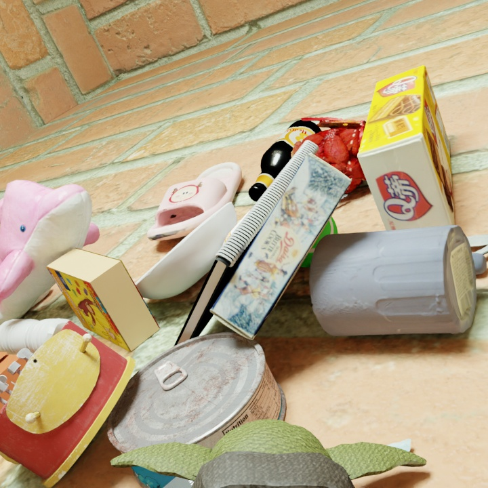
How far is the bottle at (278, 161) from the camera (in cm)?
87.2
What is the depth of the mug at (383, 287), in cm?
49.6
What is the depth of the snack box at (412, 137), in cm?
66.1
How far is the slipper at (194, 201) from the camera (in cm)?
90.5
